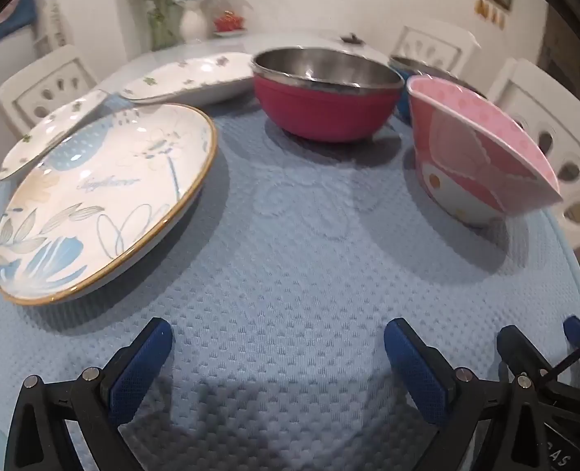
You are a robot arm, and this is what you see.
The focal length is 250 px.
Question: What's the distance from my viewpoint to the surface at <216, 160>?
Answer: 7.1 inches

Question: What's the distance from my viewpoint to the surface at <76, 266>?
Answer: 4.2 inches

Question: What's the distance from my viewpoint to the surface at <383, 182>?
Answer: 6.8 inches

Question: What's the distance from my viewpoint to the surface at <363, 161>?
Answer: 7.4 inches

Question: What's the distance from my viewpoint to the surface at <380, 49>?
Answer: 27.3 inches

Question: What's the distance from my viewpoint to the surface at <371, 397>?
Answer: 3.3 inches

